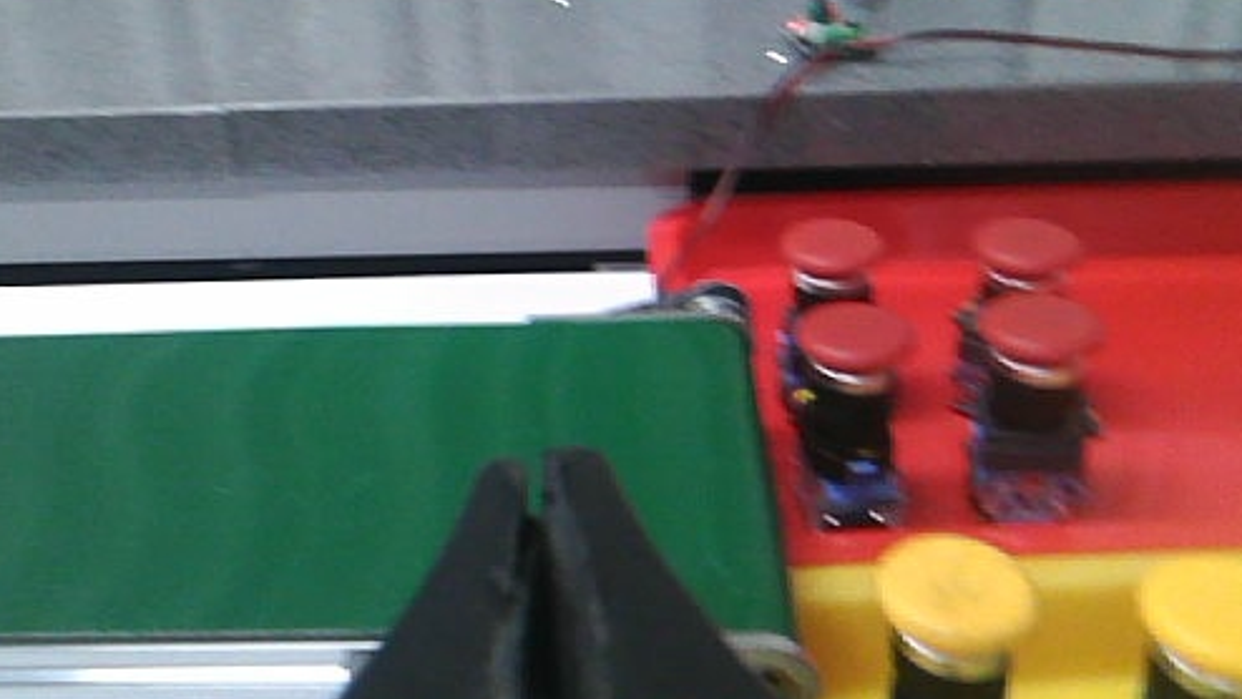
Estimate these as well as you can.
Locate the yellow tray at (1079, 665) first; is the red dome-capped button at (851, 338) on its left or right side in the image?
Left
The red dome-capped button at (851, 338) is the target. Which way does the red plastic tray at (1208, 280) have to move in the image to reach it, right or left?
Left
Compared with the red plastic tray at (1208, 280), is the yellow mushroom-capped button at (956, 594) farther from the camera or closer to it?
Closer
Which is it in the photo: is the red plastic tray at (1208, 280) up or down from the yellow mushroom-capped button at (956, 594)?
Up
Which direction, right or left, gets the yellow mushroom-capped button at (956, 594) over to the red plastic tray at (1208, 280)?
Right
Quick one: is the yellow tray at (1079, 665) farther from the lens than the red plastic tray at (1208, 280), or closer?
Closer
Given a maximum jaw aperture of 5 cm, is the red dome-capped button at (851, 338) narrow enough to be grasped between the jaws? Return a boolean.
True
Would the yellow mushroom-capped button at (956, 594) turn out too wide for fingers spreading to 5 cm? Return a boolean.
False
